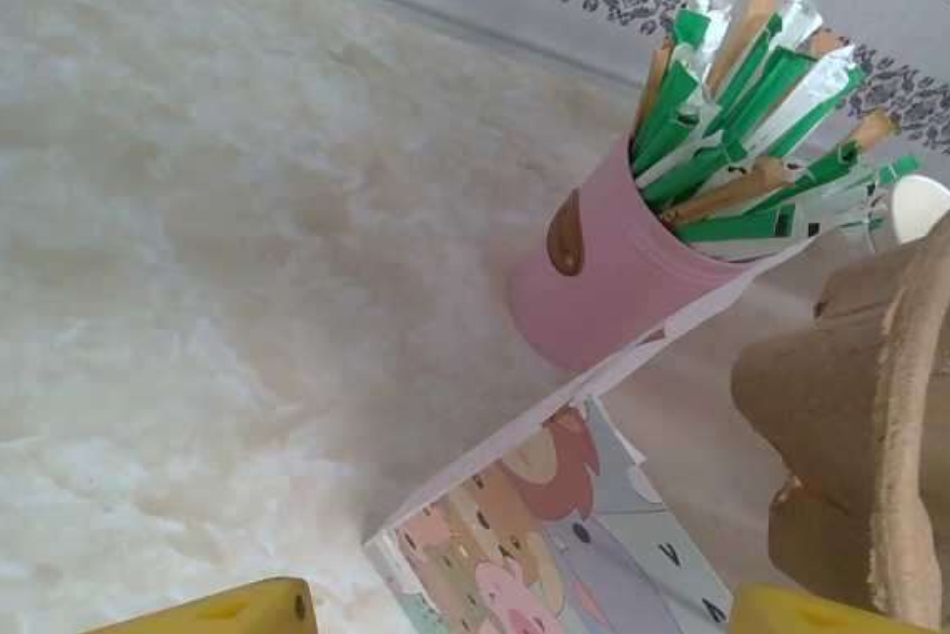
Question: Using only one horizontal arrow key, which one, left or right, walks a crosshair from the pink cup located at (608, 273) onto the paper cup located at (922, 198)?
Answer: right

Question: Suppose the pink cup located at (608, 273) stays put and the paper cup located at (922, 198) is blown away from it. Would the paper cup located at (922, 198) drift to the right in the photo?
Answer: yes

